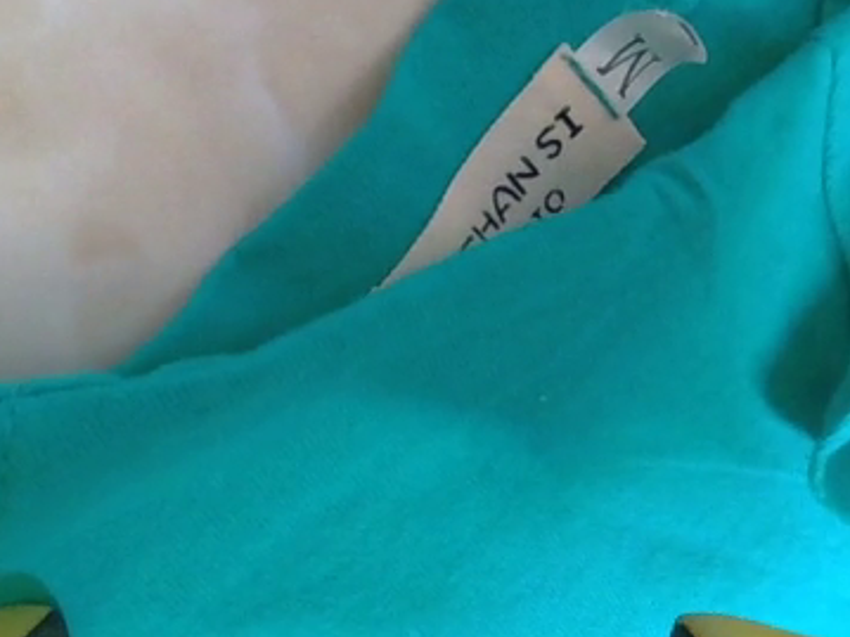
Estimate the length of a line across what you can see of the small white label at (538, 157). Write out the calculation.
Physical size ≈ 1.3 cm
Edges: (495, 121), (587, 199)
Size in the image = √((587 − 495)² + (199 − 121)²) = 121 px
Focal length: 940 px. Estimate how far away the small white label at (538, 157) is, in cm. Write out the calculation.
Distance = focal length × physical size / size in the image = 940 × 1.3 / 121 = 10.1 cm
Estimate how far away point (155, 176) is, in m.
0.089
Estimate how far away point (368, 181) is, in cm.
9.5
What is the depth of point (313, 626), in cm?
9.9
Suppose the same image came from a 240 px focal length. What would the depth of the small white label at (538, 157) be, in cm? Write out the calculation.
Distance = focal length × physical size / size in the image = 240 × 1.3 / 121 = 2.6 cm
